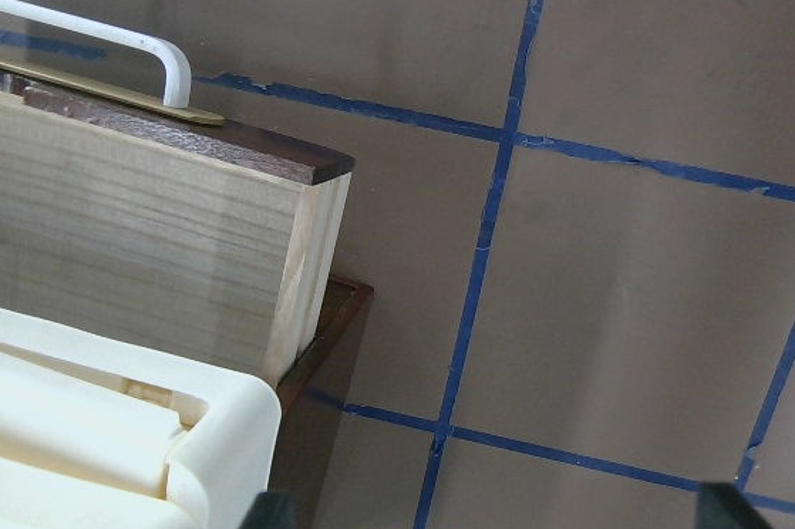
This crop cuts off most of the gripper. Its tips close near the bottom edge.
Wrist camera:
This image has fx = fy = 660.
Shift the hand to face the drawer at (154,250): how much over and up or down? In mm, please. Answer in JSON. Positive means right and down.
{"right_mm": -181, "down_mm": -45}
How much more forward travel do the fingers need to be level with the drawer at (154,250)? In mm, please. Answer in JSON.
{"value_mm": 231}
